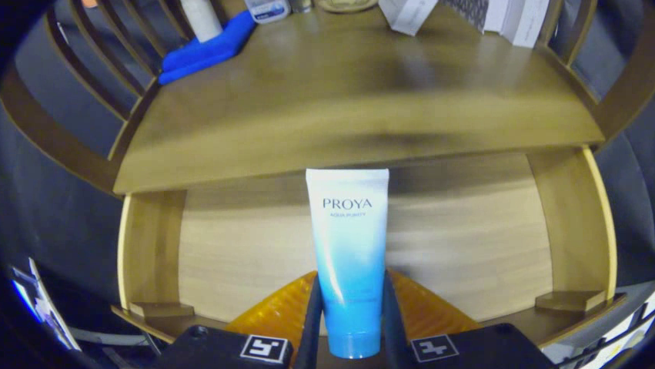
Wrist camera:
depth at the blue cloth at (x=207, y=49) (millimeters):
268
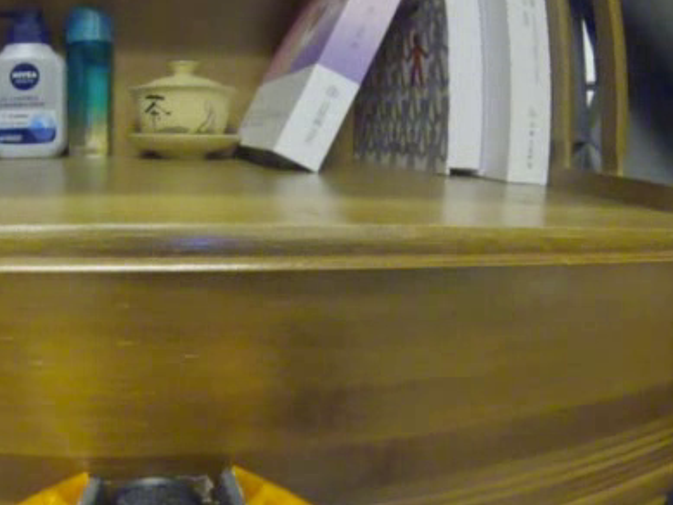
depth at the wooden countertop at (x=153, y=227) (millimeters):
130
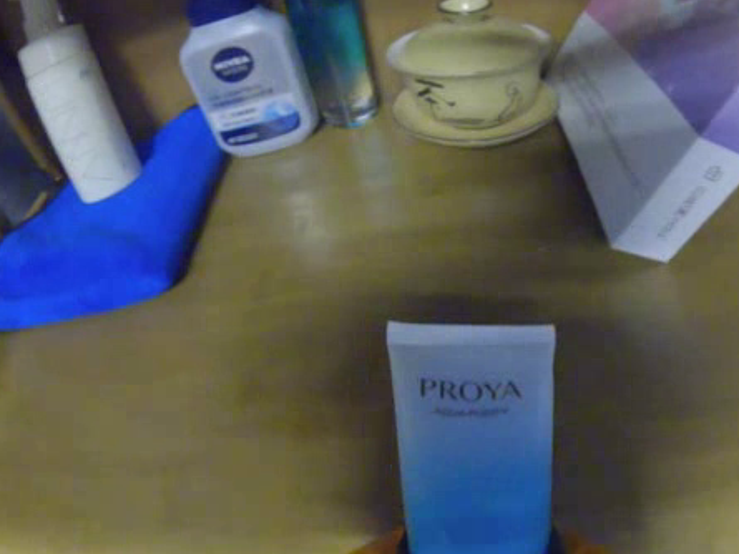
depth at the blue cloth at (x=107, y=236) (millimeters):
256
